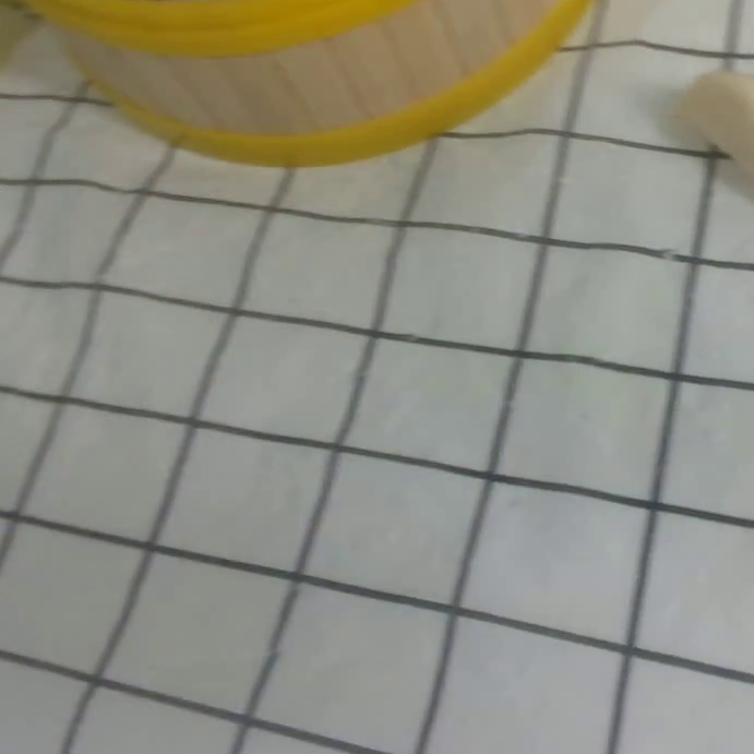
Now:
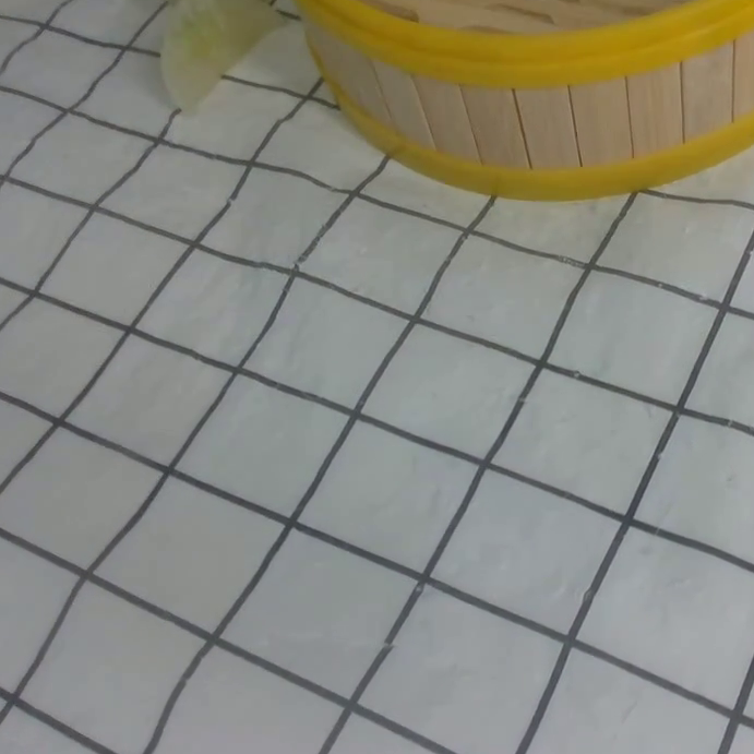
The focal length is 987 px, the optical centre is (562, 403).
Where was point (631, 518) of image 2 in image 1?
[493, 474]
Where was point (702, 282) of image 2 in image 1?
[517, 219]
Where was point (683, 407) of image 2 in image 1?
[524, 351]
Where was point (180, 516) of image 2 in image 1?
[37, 562]
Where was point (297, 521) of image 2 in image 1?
[156, 544]
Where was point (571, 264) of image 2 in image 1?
[382, 225]
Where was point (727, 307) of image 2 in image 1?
[547, 240]
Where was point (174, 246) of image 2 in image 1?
out of view
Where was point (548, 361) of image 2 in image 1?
[381, 330]
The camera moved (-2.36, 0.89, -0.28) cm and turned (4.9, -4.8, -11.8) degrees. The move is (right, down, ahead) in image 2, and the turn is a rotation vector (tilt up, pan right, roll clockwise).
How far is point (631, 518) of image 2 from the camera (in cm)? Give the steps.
Match in image 1: (493, 474)
Lens distortion: small
With the camera's turn undone = (493, 474) rotated by (-4.9, 4.8, 11.8) degrees = (553, 551)
Parallax in x = 553 - 631 = -78 px
Pixels from centre = 553 - 562 = -9 px
Depth = (focal length * move right - pixels from centre * move ahead) / parallax = (987 * (-2.36) - (-9) * (-0.28)) / (-78) = (-2329.32 - 2.52) / (-78) = -2331.84 / (-78) = 29.9 cm
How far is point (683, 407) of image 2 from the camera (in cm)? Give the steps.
Match in image 1: (524, 351)
Lens distortion: small
With the camera's turn undone = (524, 351) rotated by (-4.9, 4.8, 11.8) degrees = (609, 437)
Parallax in x = 609 - 683 = -74 px
Pixels from centre = 609 - 562 = 47 px
Depth = (focal length * move right - pixels from centre * move ahead) / parallax = (987 * (-2.36) - 47 * (-0.28)) / (-74) = (-2329.32 - (-13.16)) / (-74) = -2316.16 / (-74) = 31.3 cm
